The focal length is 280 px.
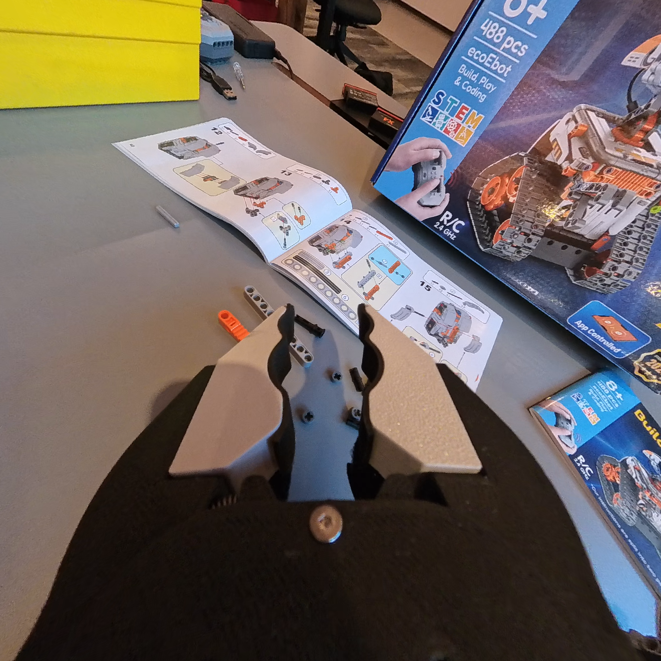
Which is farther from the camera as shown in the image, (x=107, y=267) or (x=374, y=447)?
(x=107, y=267)

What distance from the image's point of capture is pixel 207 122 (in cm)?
29.9

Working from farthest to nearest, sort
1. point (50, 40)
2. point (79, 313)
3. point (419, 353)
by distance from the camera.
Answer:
point (50, 40) → point (79, 313) → point (419, 353)

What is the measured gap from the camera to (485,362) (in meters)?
0.23

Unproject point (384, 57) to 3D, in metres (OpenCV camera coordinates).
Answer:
(0.636, -3.243, 3.292)

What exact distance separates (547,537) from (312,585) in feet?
0.14

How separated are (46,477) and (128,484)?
0.353 ft

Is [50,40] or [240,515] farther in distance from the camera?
[50,40]

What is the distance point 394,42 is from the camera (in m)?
3.82

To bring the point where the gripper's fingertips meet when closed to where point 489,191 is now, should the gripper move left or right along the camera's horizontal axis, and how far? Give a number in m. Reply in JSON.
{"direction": "right", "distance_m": 0.140}

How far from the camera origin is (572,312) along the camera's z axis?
0.791 ft

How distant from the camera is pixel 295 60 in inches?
18.56

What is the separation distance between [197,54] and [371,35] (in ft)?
16.27

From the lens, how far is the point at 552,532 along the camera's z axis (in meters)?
0.05

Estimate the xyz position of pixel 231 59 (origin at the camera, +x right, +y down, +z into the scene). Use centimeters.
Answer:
(-14.3, -39.2, 40.1)

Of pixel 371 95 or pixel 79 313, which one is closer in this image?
pixel 79 313

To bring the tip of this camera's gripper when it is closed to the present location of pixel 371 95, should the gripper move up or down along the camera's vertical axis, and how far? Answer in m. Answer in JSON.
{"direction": "up", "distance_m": 0.365}

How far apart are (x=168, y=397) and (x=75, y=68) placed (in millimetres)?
299

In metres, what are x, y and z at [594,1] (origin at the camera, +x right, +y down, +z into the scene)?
(0.175, -0.218, 0.184)

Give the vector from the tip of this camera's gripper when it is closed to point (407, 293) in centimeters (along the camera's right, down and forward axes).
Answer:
(6.9, -2.0, 9.2)

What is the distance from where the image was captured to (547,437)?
20.8 cm

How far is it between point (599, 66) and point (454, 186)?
10.7cm

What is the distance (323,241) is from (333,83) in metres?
0.40

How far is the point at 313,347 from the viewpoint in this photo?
194 mm

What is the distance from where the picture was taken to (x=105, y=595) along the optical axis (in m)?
0.04

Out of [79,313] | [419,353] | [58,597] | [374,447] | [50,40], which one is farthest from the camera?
[50,40]

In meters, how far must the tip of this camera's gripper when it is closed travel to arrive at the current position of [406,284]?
0.12
